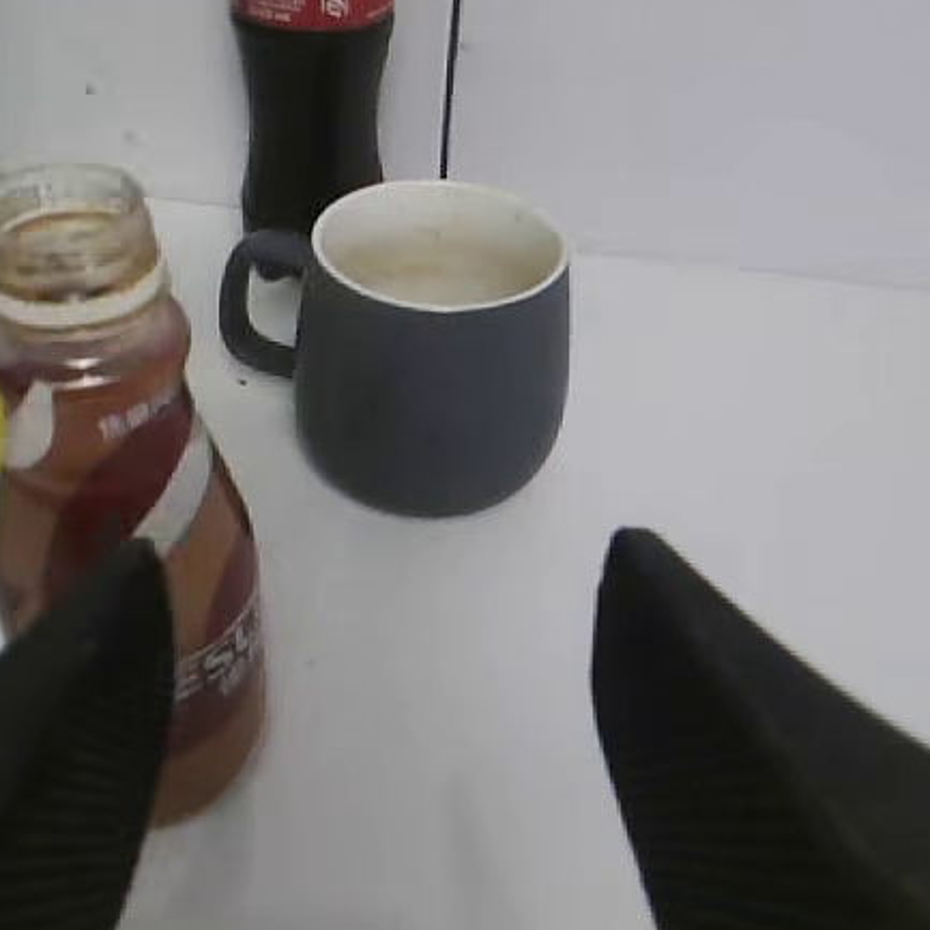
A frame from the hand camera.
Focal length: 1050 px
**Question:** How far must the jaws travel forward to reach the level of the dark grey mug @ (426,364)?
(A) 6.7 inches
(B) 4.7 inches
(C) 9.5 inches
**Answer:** A

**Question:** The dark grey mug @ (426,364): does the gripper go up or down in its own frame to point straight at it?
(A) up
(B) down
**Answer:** B

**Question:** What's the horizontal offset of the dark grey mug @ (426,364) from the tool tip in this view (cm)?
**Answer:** 1.3 centimetres to the right

